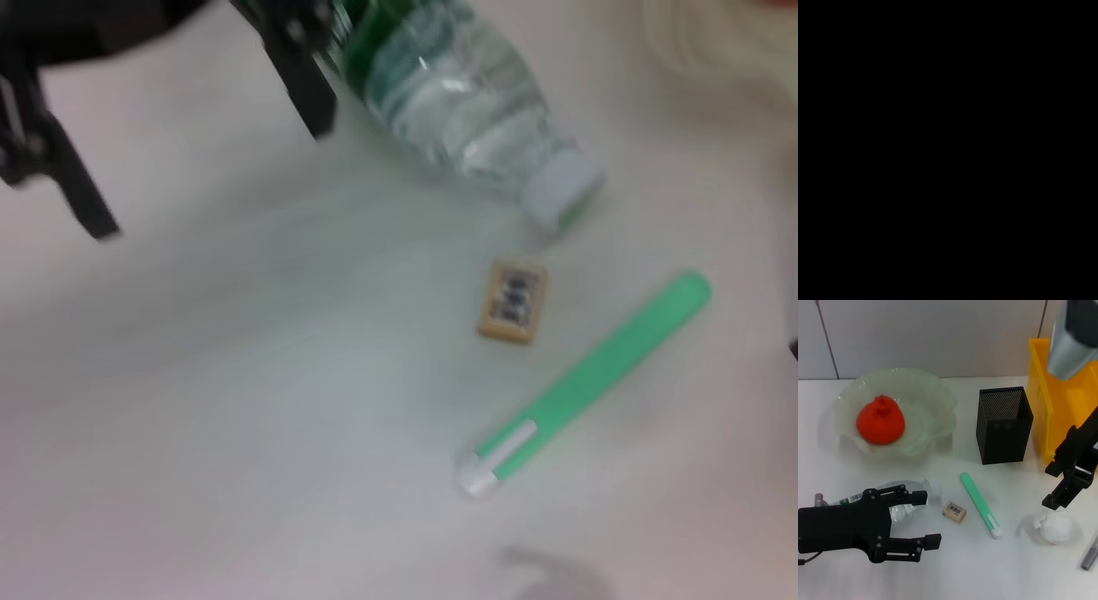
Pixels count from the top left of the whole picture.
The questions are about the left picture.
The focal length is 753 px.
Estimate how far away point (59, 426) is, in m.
0.32
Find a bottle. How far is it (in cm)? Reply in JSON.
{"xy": [462, 93], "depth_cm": 29.1}
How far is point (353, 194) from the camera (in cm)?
34.1
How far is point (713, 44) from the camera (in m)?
0.34
